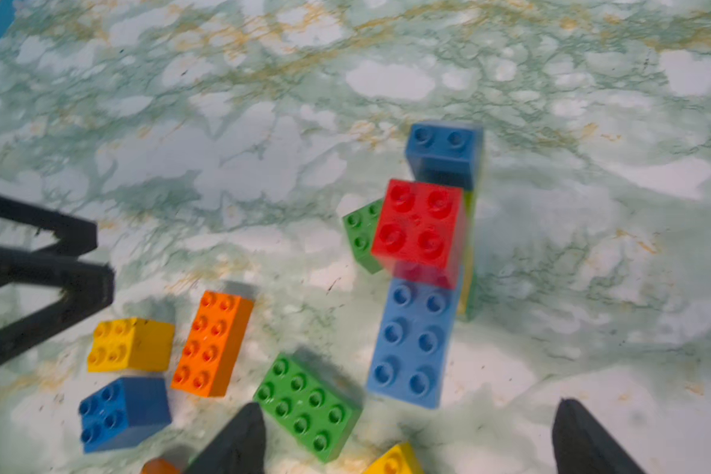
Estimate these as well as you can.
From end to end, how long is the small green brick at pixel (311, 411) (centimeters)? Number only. 6
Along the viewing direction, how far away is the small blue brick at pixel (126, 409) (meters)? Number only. 0.26
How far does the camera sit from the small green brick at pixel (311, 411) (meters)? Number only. 0.25
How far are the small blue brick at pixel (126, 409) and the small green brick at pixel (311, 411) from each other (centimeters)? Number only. 12
